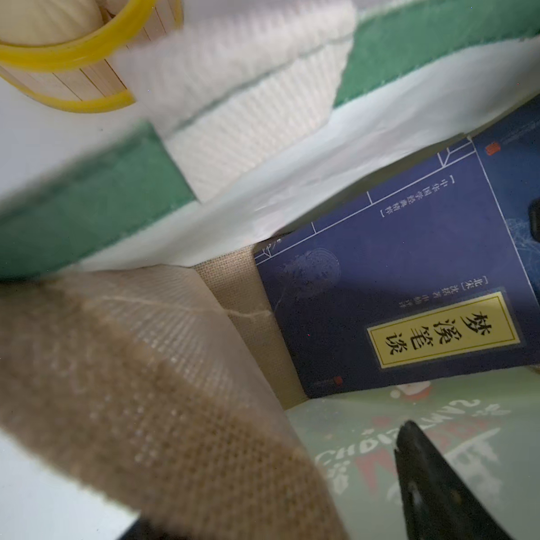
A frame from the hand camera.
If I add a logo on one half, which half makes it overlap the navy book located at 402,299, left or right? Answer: right
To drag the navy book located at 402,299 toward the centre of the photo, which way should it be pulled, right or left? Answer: left
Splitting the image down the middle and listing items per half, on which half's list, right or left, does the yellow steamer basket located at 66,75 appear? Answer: left
